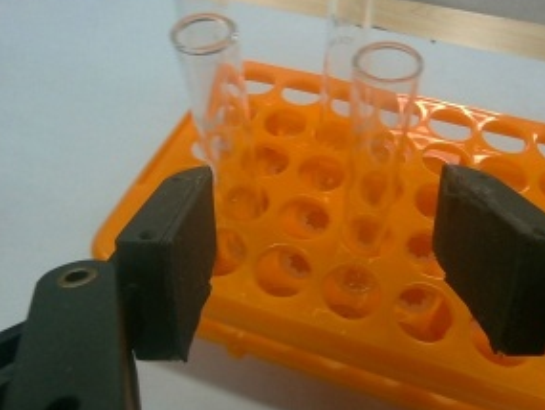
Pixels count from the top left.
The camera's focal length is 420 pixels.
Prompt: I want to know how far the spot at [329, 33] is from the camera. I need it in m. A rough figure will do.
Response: Roughly 0.14 m.

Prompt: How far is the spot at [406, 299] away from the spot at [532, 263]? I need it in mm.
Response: That's roughly 59 mm.

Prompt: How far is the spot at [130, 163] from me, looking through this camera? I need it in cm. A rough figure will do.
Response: Estimated at 23 cm.

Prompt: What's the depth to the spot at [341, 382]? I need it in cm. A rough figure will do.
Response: I'd say 14 cm.

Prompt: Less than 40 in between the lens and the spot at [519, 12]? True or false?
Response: False.

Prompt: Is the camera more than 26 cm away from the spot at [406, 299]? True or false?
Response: False.

